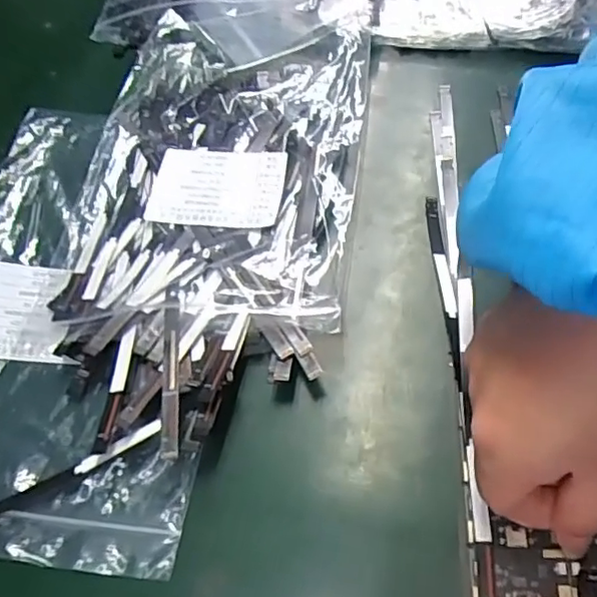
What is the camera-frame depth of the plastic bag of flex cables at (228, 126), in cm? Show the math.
Edges: (216, 20), (188, 312)
Actual span across the line of sight ≈ 16.6 cm
Apparent span = √((216 - 188)² + (312 - 20)²) = 293 px
Focal length ≈ 590 px
Depth = focal length × actual span / apparent span = 590 × 16.6 / 293 = 33.4 cm
